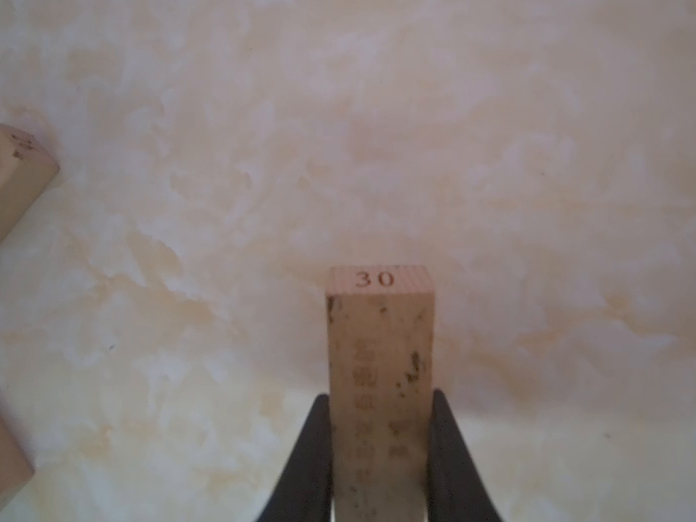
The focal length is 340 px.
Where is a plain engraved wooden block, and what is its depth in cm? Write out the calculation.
Pixel: (380, 301)
Edge pixels: (329, 393), (431, 393)
Span in pixels = 431 - 329 = 102 px
Actual span: about 2.3 cm
Depth = focal length * actual span / span in pixels = 340 * 2.3 / 102 = 7.7 cm
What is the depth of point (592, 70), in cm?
12.7
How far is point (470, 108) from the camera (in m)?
0.131
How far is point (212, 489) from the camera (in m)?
0.129
